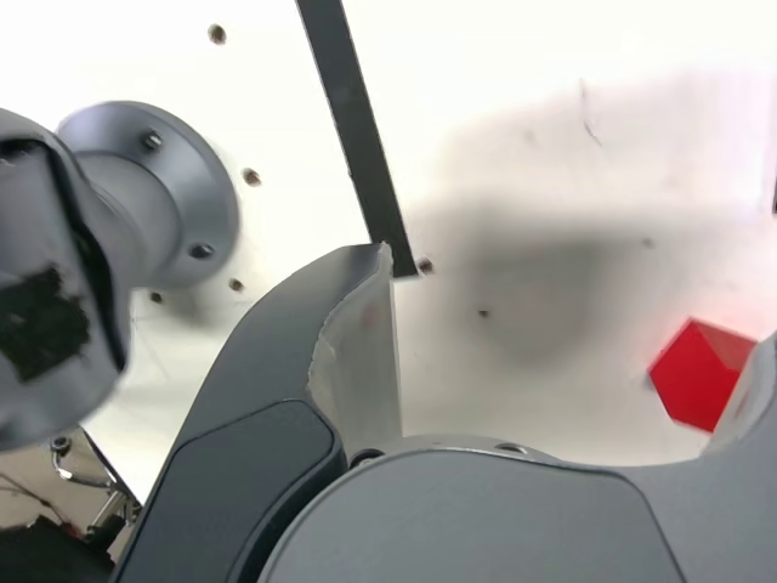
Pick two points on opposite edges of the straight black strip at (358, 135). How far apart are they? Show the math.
Real span ≈ 1.9 cm
Opposite edges: (341, 141), (377, 130)
Span in pixels = sqrt((377 - 341)^2 + (141 - 130)^2) = 38 px
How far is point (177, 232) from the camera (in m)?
0.242
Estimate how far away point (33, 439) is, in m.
0.173
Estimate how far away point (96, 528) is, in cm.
133.0
